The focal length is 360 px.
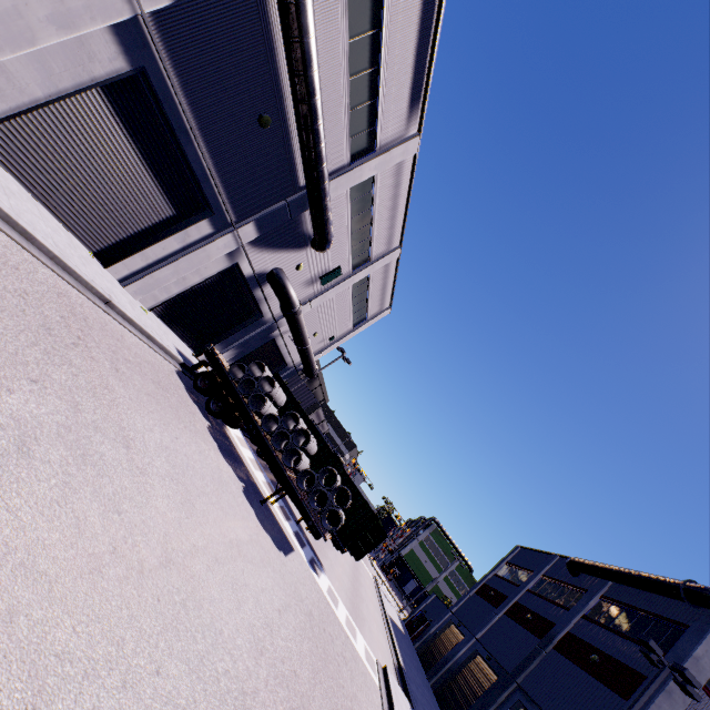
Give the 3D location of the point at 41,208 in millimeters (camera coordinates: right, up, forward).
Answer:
(-9125, 4280, 10336)

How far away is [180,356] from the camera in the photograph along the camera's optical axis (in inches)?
618

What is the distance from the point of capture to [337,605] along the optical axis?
51.9ft

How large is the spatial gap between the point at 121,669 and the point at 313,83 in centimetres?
1395

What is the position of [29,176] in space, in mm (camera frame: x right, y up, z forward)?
(-8993, 4918, 9805)

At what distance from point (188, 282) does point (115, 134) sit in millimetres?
6315

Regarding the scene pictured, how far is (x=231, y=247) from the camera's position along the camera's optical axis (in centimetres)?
1541

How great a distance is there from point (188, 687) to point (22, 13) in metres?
12.5

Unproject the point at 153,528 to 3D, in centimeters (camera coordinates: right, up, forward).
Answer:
(-343, -296, 605)

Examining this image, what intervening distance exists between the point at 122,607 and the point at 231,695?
236cm

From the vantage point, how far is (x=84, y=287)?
10.2 metres

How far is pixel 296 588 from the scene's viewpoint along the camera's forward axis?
1159 cm

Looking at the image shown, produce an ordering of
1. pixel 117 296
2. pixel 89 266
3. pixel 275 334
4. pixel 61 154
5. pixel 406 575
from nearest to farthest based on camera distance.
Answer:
pixel 61 154 → pixel 89 266 → pixel 117 296 → pixel 275 334 → pixel 406 575

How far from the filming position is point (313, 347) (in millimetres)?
28922

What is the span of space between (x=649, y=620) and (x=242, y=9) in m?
31.7

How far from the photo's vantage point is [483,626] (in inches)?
1156

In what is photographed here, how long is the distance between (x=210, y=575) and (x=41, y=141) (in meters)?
11.6

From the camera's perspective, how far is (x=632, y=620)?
1978cm

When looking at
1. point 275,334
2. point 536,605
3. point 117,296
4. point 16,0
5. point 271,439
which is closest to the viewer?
point 16,0

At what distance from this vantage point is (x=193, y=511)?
7.92 m

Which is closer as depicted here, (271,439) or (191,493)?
(191,493)

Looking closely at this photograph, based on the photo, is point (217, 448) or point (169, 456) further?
point (217, 448)

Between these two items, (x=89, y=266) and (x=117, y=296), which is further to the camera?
(x=117, y=296)
